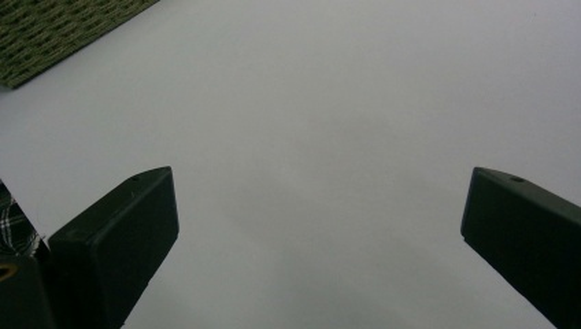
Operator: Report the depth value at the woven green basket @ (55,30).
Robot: Depth: 33.0 centimetres.
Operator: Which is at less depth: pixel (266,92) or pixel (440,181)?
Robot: Pretty sure it's pixel (440,181).
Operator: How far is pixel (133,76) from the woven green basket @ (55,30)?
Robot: approx 11.4 centimetres
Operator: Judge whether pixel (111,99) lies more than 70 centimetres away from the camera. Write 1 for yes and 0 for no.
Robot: 0
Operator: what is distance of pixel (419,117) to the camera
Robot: Roughly 22.9 centimetres from the viewpoint.
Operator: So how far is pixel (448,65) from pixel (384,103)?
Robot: Looks like 7.1 centimetres.
